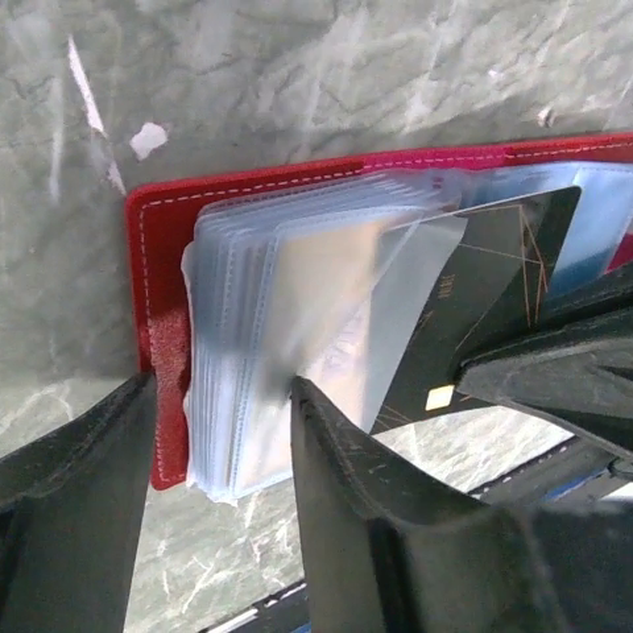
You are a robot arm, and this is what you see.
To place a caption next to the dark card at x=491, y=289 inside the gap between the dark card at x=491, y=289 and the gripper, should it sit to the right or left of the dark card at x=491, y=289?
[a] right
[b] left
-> b
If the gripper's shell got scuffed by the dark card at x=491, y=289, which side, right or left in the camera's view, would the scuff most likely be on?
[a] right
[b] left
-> a
